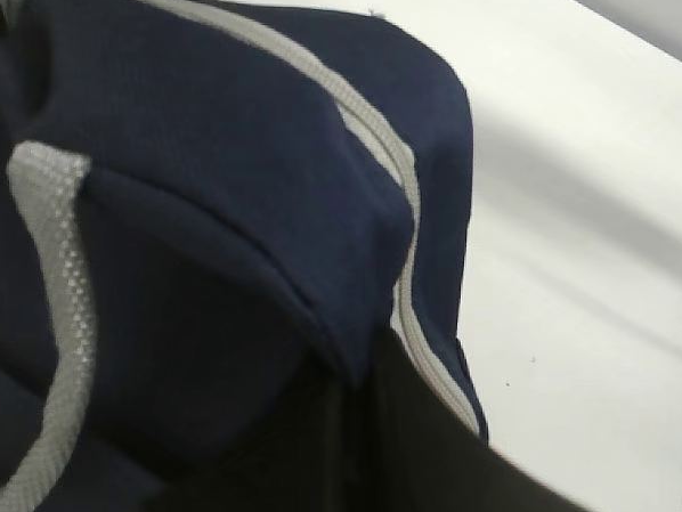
what depth is pixel (616, 391) at
Answer: Maybe 349 mm.
What's the straight distance from pixel (595, 282) over to pixel (412, 473)?
Answer: 359 mm
Depth reading at pixel (480, 470)?
Answer: Its depth is about 68 mm.
What is the depth value of pixel (595, 282)?
Answer: I'd estimate 385 mm.
Report the depth value at pixel (583, 269).
Answer: About 388 mm from the camera.
Depth reading at pixel (412, 473)?
Answer: 67 mm.
Has pixel (628, 362) got more than 200 mm of space between it and the camera?
Answer: yes
